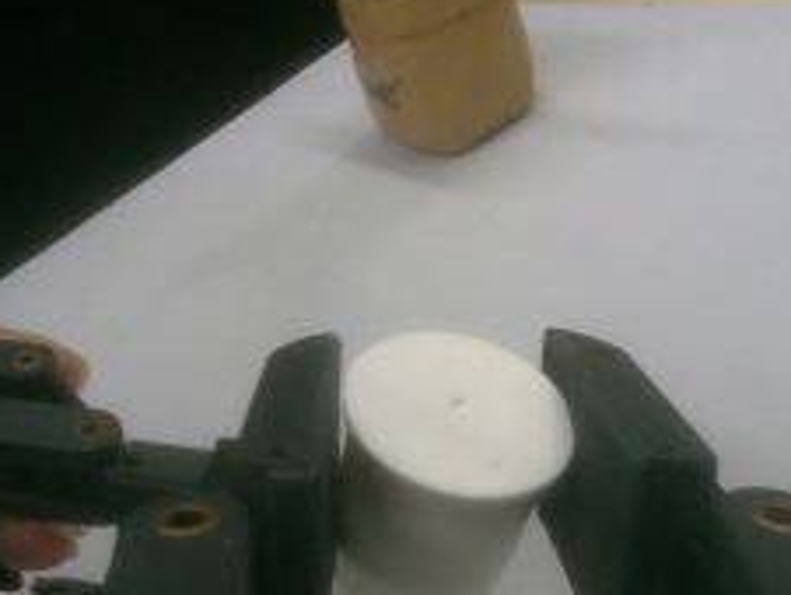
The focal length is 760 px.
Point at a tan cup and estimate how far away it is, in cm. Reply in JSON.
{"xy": [442, 61], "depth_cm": 31.5}
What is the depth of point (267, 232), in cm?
35.2
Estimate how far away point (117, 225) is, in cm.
41.5
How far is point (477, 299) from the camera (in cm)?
26.3
